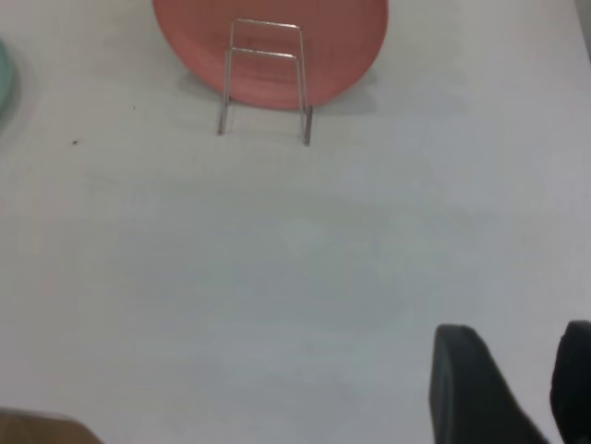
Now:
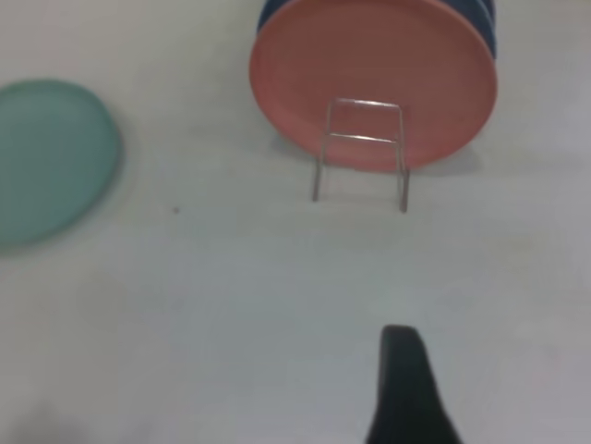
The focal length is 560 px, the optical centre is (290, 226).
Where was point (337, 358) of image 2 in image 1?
[241, 274]
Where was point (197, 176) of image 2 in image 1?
[98, 110]
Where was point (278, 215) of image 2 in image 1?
[183, 147]
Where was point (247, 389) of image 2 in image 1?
[149, 306]
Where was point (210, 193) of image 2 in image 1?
[112, 127]
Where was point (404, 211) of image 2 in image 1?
[307, 144]
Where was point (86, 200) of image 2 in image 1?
out of view
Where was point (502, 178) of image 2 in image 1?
[396, 117]
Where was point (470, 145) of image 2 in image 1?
[367, 89]
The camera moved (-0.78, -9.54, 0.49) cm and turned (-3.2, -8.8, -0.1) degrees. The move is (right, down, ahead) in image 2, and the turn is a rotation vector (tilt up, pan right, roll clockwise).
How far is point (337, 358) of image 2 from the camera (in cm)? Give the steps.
Match in image 1: (241, 274)
Lens distortion: small
Without the rotation = (241, 274) rotated by (3.2, 8.8, 0.1) degrees = (327, 242)
Parallax in y = 242 - 358 = -116 px
Pixels from centre = 242 - 226 = 16 px
Depth = (focal length * move down - pixels from centre * move ahead) / parallax = (560 * (-9.54) - 16 * 0.49) / (-116) = (-5342.4 - 7.84) / (-116) = -5350.24 / (-116) = 46.1 cm
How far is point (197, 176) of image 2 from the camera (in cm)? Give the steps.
Match in image 1: (98, 110)
Lens distortion: small
Without the rotation = (98, 110) rotated by (3.2, 8.8, 0.1) degrees = (188, 82)
Parallax in y = 82 - 176 = -94 px
Pixels from centre = 82 - 226 = -144 px
Depth = (focal length * move down - pixels from centre * move ahead) / parallax = (560 * (-9.54) - (-144) * 0.49) / (-94) = (-5342.4 - (-70.56)) / (-94) = -5271.84 / (-94) = 56.1 cm
